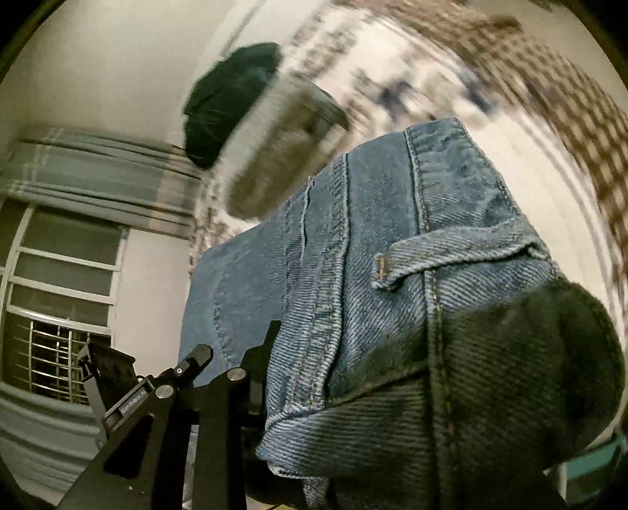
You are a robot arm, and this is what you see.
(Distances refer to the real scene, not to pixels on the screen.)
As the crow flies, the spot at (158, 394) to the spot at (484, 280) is 0.12 metres.
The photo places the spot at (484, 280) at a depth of 0.06 metres.
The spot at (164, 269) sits 1.66 metres from the camera.
